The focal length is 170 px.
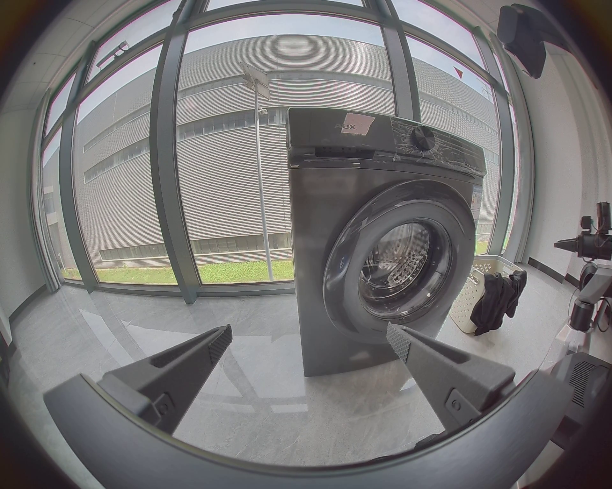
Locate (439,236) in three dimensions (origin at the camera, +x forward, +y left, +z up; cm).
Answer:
(38.1, -36.9, 2.1)

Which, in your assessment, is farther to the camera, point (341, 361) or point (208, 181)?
point (208, 181)

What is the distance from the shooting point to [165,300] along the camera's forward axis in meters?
0.970

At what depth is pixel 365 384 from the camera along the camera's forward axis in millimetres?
489

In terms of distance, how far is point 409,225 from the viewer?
0.376 m

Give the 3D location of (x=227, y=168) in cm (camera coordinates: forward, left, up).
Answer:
(86.6, 45.8, 44.5)

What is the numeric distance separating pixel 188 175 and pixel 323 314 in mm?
1074

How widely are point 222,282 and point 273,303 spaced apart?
42.4 cm

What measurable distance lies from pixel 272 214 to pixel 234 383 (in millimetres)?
878

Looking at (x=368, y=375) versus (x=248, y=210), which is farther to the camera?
(x=248, y=210)

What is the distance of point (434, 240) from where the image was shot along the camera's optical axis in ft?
1.296

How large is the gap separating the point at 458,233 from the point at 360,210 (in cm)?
31.0

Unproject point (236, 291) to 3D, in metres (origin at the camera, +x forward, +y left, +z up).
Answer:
(1.052, 0.469, -0.324)

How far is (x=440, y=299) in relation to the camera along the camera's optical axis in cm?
42.1

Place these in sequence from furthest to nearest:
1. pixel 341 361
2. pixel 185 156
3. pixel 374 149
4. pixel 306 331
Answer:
pixel 185 156
pixel 341 361
pixel 306 331
pixel 374 149

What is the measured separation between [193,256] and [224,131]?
0.832 meters

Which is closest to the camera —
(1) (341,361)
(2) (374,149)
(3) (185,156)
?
(2) (374,149)

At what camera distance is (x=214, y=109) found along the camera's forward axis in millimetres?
726

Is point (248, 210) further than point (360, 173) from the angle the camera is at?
Yes

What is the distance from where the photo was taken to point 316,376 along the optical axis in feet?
1.781

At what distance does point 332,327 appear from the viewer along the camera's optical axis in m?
0.431

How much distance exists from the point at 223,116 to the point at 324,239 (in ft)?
3.232

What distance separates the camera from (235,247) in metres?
1.036
